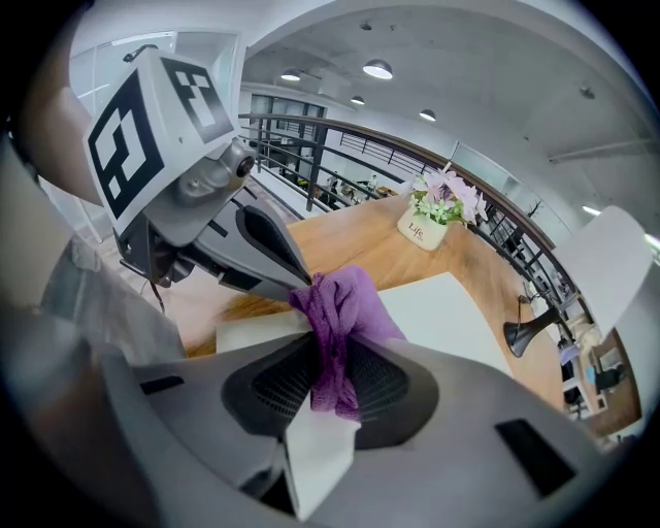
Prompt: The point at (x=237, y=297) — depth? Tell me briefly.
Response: Estimated at 19 cm.

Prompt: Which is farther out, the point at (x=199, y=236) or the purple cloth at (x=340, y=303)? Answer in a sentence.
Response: The purple cloth at (x=340, y=303) lies farther out.

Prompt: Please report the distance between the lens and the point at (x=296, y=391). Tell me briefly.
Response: Estimated at 8 cm.

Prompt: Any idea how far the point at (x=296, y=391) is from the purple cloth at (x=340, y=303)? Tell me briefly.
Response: About 6 cm, straight-line.

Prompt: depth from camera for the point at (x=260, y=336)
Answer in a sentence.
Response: It's about 11 cm away.

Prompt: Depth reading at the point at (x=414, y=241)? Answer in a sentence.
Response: I'd estimate 38 cm.

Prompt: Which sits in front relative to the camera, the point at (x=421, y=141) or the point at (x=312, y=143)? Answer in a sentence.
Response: The point at (x=312, y=143) sits closer.

